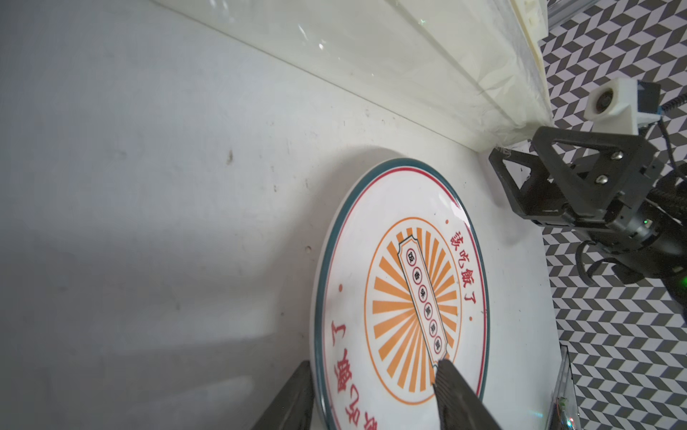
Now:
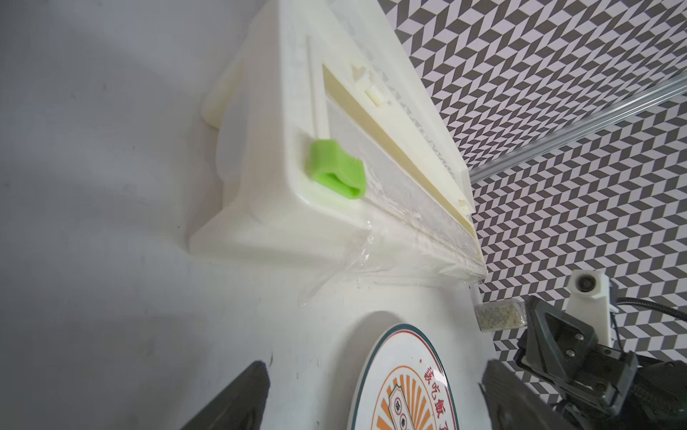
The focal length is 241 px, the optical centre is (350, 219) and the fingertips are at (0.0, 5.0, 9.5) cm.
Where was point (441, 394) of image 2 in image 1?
[470, 264]
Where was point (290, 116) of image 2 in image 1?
out of view
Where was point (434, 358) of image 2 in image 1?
[463, 219]
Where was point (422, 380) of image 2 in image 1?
[447, 244]
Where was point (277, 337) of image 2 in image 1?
[240, 135]
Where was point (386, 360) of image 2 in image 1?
[396, 203]
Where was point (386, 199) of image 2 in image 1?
out of view
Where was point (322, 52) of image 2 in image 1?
out of view
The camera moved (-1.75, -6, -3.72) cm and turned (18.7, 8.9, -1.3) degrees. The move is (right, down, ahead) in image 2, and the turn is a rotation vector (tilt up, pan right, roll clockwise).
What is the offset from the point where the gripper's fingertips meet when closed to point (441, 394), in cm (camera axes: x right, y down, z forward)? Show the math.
In image 1: (470, 264)
Lens distortion: small, but non-square pixels can throw off triangulation
Depth by eye ≈ 27.6 cm
Right of the camera ≈ 10.4 cm
Down from the camera ≈ 18.8 cm
From the fingertips = (right, down, depth) − fingertips = (10.4, 18.8, 27.6) − (0.0, 5.0, 9.5) = (10.4, 13.8, 18.1) cm
Between the fingers? no
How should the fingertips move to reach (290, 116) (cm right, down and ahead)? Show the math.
In image 1: out of view, so can't triangulate
Depth by eye ≈ 8.5 cm
Right of the camera ≈ -2.1 cm
Down from the camera ≈ -3.4 cm
From the fingertips = (right, down, depth) − fingertips = (-2.1, -3.4, 8.5) − (0.0, 5.0, 9.5) = (-2.1, -8.4, -1.0) cm
Between the fingers? no
